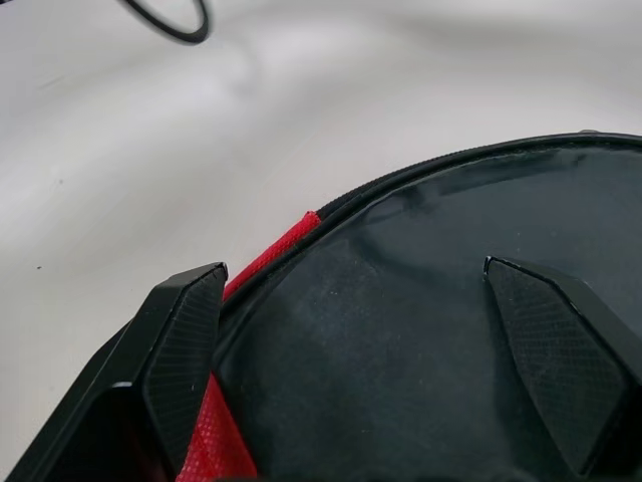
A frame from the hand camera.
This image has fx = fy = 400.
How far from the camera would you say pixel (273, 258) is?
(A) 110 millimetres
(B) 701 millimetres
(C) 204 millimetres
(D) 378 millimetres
A
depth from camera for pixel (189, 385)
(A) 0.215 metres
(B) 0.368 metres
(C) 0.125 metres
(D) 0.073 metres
D
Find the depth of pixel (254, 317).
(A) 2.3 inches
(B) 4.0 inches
B
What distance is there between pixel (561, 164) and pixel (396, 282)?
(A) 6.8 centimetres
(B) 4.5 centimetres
A
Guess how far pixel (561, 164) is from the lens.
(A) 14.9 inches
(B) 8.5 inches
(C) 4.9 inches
C
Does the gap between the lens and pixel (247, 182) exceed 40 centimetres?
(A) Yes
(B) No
B
